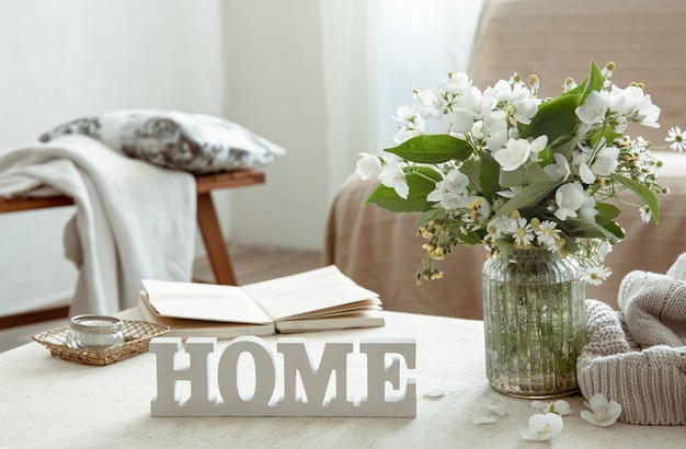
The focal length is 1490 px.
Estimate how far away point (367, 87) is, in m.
3.72
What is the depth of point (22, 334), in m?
3.15
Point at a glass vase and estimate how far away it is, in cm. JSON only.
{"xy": [533, 323], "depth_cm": 159.6}
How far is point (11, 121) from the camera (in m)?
3.34
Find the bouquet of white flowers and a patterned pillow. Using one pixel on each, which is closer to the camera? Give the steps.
Bouquet of white flowers: pixel (521, 168), depth: about 153.5 cm
Patterned pillow: pixel (175, 140), depth: about 280.9 cm
Comparison: 153.5 < 280.9
Closer: bouquet of white flowers
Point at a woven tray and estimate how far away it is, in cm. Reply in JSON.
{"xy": [104, 356], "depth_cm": 173.7}
